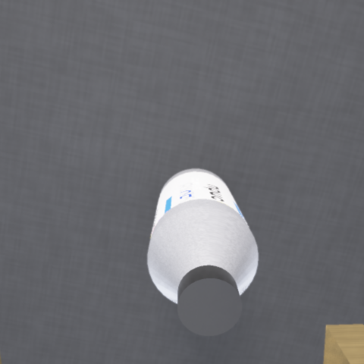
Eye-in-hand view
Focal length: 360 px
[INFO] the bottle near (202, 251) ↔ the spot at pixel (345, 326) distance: 0.084 metres
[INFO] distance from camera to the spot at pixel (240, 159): 0.317 metres
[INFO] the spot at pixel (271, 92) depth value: 0.304 metres
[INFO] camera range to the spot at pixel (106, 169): 0.319 metres
